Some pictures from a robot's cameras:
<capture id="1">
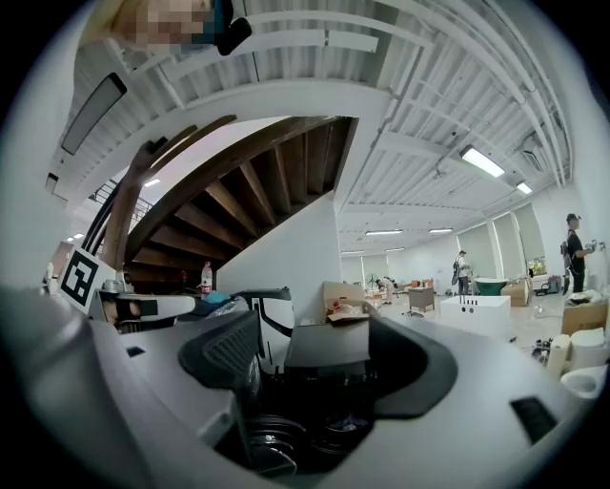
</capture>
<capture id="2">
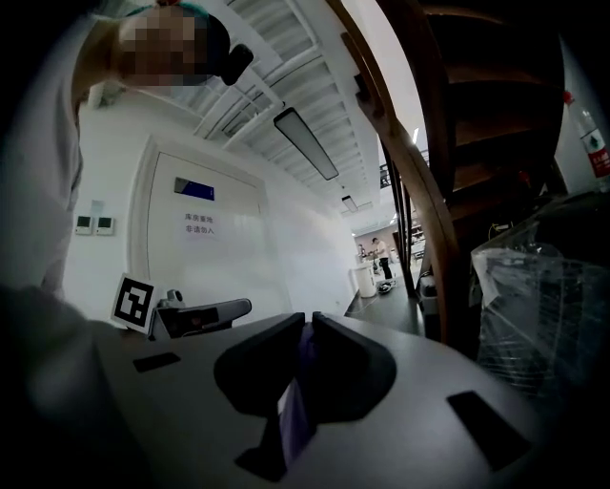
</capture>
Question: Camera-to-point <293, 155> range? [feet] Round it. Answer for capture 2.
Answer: 6 ft.

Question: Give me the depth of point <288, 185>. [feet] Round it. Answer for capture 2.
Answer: 7 ft.

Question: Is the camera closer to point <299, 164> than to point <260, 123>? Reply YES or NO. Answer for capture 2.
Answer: NO.

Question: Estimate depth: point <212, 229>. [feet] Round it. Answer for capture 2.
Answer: 3 ft.

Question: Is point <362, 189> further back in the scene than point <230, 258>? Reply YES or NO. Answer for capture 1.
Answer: YES.

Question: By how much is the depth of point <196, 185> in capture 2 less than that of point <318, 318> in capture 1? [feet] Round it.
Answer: 3 ft.

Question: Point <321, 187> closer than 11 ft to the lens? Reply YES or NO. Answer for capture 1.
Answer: YES.

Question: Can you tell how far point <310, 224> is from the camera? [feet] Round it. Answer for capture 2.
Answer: 7 ft.

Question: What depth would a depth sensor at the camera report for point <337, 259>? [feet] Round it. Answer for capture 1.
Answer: 7 ft.

